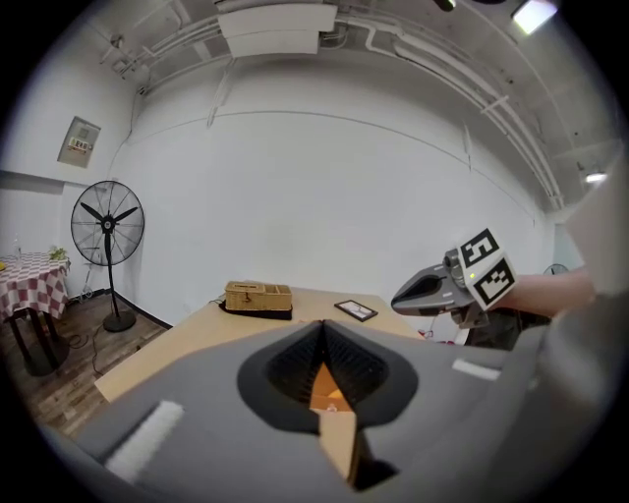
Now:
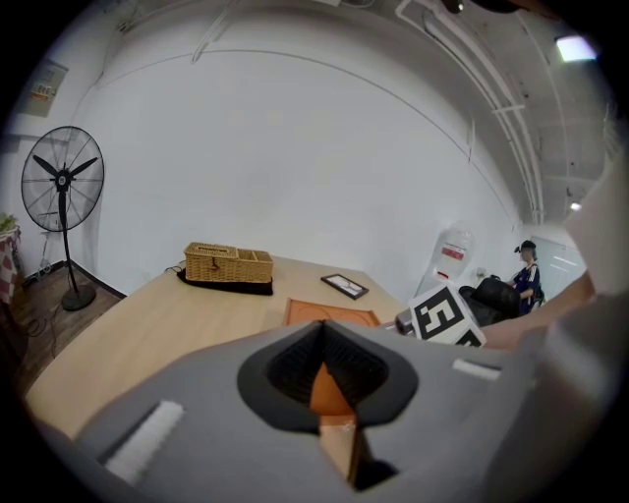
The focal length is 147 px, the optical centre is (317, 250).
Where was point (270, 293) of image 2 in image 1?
[290, 318]
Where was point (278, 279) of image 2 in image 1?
[297, 307]
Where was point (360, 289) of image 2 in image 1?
[369, 312]
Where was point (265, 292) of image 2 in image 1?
[286, 317]
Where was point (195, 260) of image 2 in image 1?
[233, 295]
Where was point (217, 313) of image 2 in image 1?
[250, 333]
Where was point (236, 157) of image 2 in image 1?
[257, 209]
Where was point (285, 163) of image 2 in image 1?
[297, 210]
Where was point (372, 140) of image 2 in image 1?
[369, 176]
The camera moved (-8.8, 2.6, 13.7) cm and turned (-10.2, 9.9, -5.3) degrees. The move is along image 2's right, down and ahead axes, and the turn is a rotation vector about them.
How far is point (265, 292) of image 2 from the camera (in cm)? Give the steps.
In image 1: (286, 317)
Lens distortion: small
Without the rotation = (286, 317) rotated by (10.2, -9.9, 5.3) degrees = (256, 286)
Parallax in x = 256 - 265 = -9 px, too small to triangulate
Depth by eye ~ 47.4 cm
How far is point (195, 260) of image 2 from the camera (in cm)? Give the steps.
In image 1: (233, 295)
Lens distortion: too large to triangulate
Depth by eye ~ 38.5 cm
